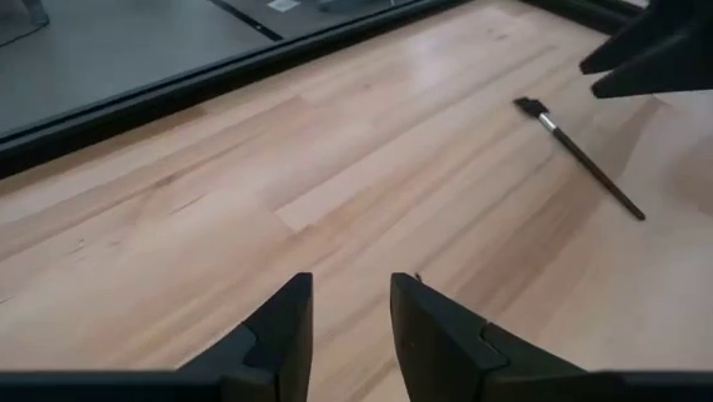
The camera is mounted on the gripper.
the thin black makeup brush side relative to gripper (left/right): Right
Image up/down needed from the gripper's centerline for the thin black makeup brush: Up
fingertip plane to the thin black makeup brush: 11.6 in
